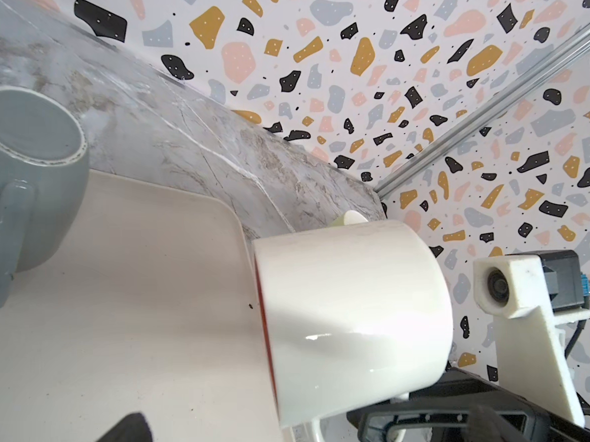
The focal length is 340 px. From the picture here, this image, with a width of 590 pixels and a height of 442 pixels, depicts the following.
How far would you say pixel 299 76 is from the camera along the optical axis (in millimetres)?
566

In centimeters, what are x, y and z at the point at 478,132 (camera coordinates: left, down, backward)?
(-41.4, -18.5, -74.7)

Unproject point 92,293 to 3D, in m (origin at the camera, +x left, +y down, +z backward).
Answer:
(0.160, 0.054, -0.272)

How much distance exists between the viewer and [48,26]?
37.8 centimetres

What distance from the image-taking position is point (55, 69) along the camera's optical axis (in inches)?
14.09

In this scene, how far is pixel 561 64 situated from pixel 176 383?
835 mm

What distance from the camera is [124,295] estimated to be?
288 mm

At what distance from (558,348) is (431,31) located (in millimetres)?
538

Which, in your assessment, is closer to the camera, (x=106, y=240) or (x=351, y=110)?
(x=106, y=240)

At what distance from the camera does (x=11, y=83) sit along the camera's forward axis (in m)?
0.32

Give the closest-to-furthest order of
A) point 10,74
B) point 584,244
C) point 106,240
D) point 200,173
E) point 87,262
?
point 87,262 < point 106,240 < point 10,74 < point 200,173 < point 584,244

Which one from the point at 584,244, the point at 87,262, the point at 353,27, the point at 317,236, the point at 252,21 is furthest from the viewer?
the point at 584,244

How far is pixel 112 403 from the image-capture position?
9.62 inches

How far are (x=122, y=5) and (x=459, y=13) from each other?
490 millimetres

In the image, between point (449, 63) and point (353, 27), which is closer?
point (353, 27)

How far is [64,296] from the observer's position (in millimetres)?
258

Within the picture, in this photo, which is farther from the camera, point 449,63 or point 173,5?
point 449,63

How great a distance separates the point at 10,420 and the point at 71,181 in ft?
0.46

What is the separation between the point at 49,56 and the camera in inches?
14.22

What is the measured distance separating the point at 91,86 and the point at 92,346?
26.3 centimetres

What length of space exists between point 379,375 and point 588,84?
0.78 m

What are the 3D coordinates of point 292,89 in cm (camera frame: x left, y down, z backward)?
(0.3, -20.7, -58.3)

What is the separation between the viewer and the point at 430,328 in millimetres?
134
